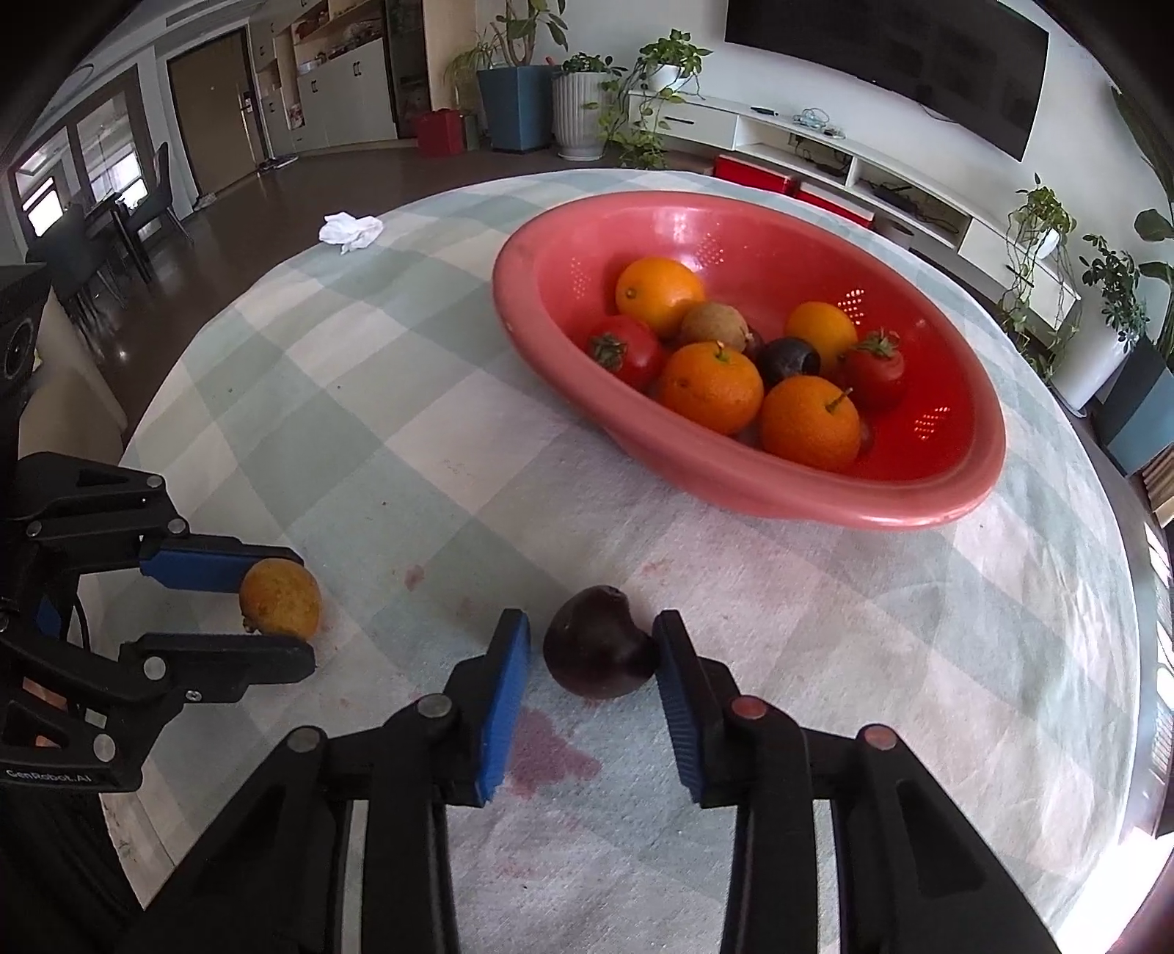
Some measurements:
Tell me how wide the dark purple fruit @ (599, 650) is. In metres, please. It's about 0.026 m across.
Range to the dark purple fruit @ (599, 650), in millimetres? 107 mm or so.
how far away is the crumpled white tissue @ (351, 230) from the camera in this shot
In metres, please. I'd say 0.248 m.
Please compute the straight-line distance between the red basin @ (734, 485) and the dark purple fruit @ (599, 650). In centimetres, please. Looks like 5.2 cm.
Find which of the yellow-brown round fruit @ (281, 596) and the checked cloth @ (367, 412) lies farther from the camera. The checked cloth.
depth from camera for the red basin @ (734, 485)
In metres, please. The red basin @ (734, 485) sits about 0.088 m away.
